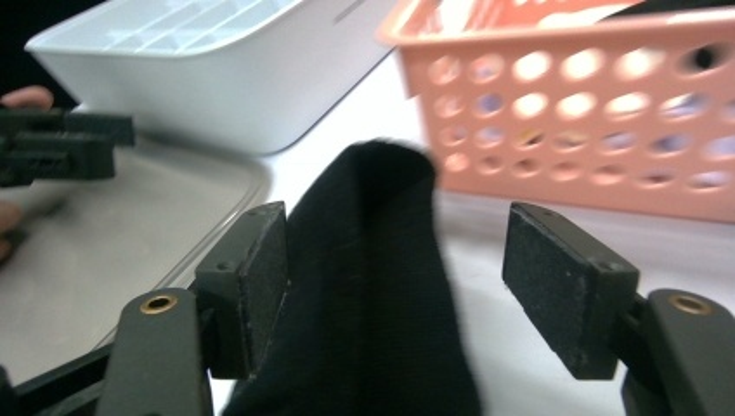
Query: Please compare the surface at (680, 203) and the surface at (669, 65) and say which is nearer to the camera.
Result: the surface at (669, 65)
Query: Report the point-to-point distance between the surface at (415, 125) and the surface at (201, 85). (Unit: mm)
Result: 131 mm
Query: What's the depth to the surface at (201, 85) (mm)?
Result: 222 mm
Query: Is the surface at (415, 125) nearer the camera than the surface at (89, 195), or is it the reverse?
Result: the surface at (415, 125)
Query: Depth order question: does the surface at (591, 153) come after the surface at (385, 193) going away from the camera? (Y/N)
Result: N
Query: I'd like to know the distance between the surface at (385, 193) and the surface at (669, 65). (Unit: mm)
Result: 112 mm
